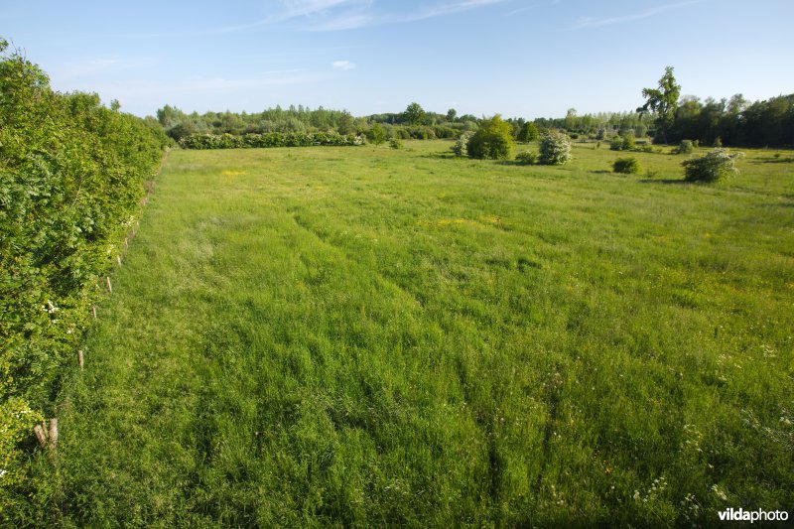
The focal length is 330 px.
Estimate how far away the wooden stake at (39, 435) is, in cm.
459.8
